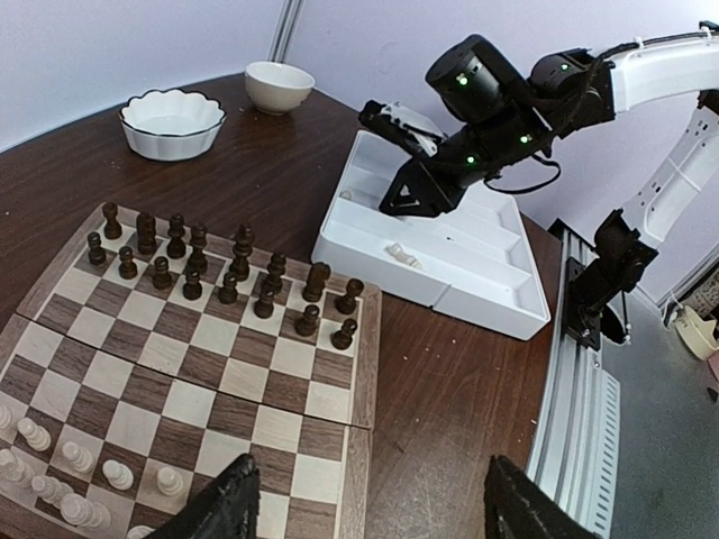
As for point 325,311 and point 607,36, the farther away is point 607,36.
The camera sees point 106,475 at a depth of 154 mm.
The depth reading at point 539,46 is 532 mm.
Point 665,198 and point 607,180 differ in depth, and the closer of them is point 665,198.
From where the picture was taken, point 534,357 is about 406 mm away.
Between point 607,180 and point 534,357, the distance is 424 mm.
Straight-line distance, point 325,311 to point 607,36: 642 mm.
